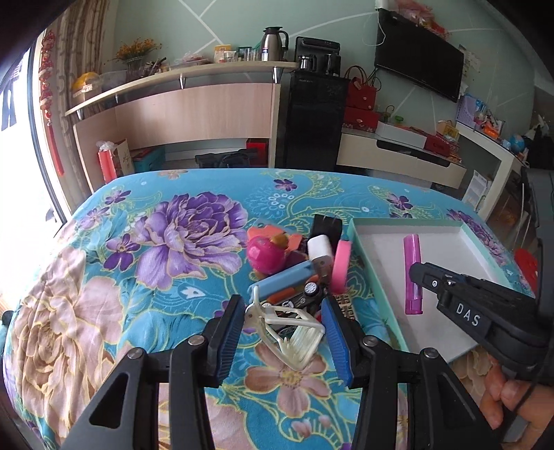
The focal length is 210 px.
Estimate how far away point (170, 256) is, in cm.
25.6
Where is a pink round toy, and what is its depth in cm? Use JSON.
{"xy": [266, 257], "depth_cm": 19.3}
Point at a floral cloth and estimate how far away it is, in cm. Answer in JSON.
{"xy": [149, 261], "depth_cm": 24.7}
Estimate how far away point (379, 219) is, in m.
0.305
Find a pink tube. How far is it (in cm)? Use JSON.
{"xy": [412, 253], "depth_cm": 16.9}
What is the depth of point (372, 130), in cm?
130.4
